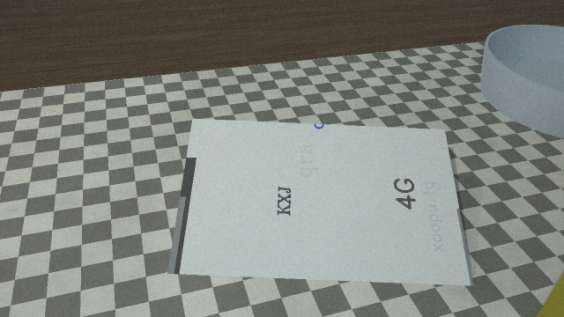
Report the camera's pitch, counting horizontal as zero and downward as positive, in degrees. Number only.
37

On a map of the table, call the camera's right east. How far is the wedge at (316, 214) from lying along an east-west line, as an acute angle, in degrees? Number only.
1

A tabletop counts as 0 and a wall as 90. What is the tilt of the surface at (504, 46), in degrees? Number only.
80

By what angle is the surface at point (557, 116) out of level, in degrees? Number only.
80

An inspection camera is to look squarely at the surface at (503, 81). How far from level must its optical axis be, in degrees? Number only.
9

